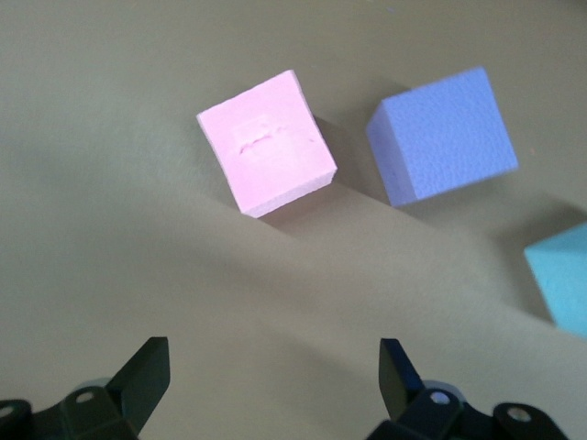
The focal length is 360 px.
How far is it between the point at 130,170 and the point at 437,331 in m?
0.252

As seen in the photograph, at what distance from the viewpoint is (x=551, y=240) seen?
247mm

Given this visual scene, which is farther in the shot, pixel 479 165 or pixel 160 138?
pixel 160 138

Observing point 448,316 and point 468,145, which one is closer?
point 468,145

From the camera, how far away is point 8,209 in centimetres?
26.4

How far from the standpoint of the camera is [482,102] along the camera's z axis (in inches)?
7.73

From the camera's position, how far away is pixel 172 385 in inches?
10.13

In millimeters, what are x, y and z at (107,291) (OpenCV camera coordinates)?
(-139, 50, 260)

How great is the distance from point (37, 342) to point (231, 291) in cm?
15.0

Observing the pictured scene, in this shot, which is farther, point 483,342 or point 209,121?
point 483,342

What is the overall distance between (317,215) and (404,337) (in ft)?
0.352

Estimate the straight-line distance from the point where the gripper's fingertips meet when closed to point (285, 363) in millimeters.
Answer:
99

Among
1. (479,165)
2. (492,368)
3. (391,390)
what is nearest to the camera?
(391,390)

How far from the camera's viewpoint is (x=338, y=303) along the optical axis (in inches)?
10.07

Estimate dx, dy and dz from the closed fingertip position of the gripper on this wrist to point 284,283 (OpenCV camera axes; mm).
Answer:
(2, -19, 93)

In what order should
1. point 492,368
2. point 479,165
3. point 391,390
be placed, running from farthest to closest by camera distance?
point 492,368
point 479,165
point 391,390

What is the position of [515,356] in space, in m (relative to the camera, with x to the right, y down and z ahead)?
(0.156, 0.094, 0.251)

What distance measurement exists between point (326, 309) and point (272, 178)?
10.9cm

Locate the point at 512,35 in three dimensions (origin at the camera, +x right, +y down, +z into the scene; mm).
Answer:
(157, -138, 257)

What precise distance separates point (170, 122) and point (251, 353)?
0.180 meters

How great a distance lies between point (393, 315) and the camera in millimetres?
254

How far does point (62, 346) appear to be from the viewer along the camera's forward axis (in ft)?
0.854

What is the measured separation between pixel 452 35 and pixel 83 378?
370mm

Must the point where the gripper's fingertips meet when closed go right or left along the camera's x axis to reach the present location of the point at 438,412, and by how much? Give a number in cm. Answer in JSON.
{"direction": "right", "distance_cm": 5.0}

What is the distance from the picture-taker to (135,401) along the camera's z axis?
0.120m

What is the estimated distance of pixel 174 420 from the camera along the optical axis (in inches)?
10.11

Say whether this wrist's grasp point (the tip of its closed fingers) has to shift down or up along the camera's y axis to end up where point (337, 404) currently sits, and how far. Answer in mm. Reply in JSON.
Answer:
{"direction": "down", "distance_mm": 68}
